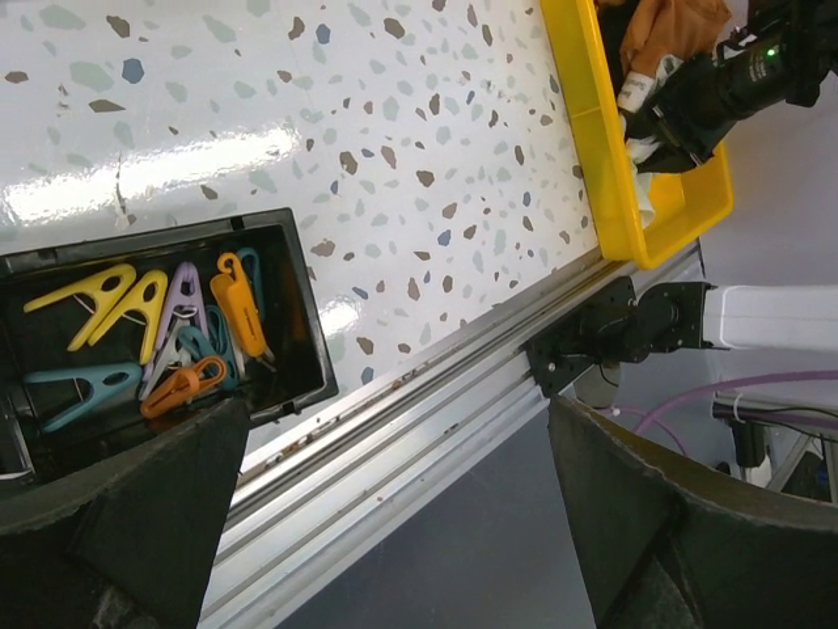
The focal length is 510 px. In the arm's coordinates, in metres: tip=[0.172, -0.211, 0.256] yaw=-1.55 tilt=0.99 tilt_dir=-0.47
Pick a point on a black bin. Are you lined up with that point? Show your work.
Black bin: at (36, 337)
Going straight down, the gripper lands at: (212, 354)
Gap right in the picture ~ -0.090 m
Gap up in the picture ~ 0.012 m
Picture right, in the arm's axes = (cos(yaw), sin(yaw)) = (cos(-1.55), sin(-1.55)) = (0.021, -1.000)
Picture up, in the arm's axes = (-sin(yaw), cos(yaw)) = (1.000, 0.021)
Move = gap right * picture right + gap up * picture up = -0.090 * (0.021, -1.000) + 0.012 * (1.000, 0.021) = (0.010, 0.090) m
Target = tip + move = (0.172, -0.211) + (0.010, 0.090) = (0.182, -0.121) m
Length of the move = sqrt(0.010**2 + 0.090**2) = 0.091 m
Lined up (within 0.02 m)? 0.091 >= 0.02, so no
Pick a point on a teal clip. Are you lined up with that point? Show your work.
Teal clip: at (109, 380)
Going straight down, the gripper lands at: (212, 354)
Gap right in the picture ~ -0.055 m
Gap up in the picture ~ -0.014 m
Picture right, in the arm's axes = (cos(yaw), sin(yaw)) = (cos(-1.55), sin(-1.55)) = (0.021, -1.000)
Picture up, in the arm's axes = (-sin(yaw), cos(yaw)) = (1.000, 0.021)
Move = gap right * picture right + gap up * picture up = -0.055 * (0.021, -1.000) + (-0.014) * (1.000, 0.021) = (-0.015, 0.055) m
Target = tip + move = (0.172, -0.211) + (-0.015, 0.055) = (0.157, -0.156) m
Length of the move = sqrt((-0.015)**2 + 0.055**2) = 0.057 m
Lined up (within 0.02 m)? 0.057 >= 0.02, so no
